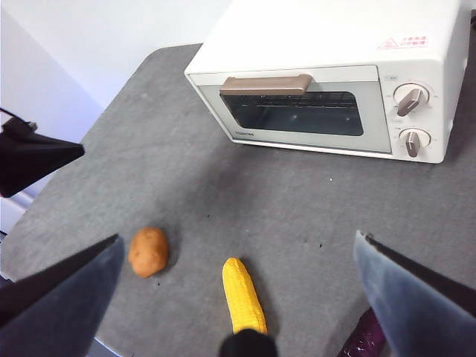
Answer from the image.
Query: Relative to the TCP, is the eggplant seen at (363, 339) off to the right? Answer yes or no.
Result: yes
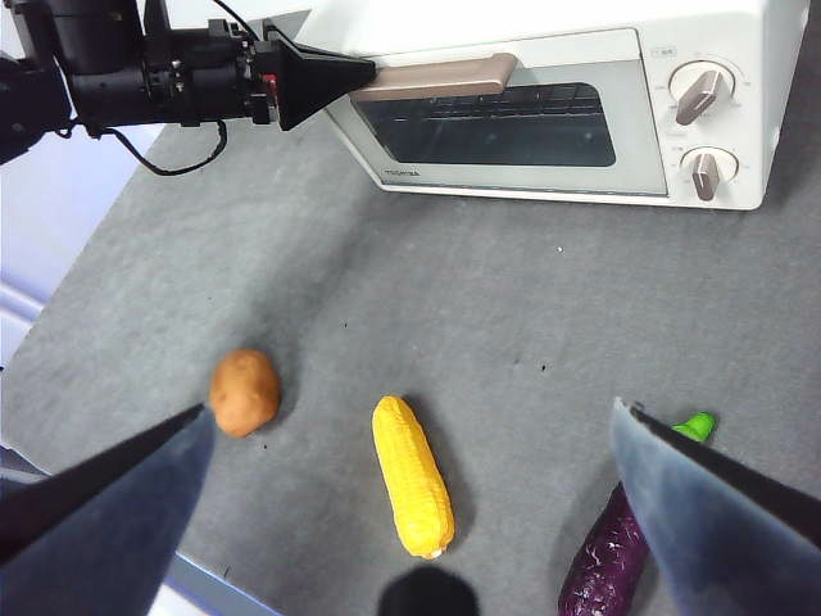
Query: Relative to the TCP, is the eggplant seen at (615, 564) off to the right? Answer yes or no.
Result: yes
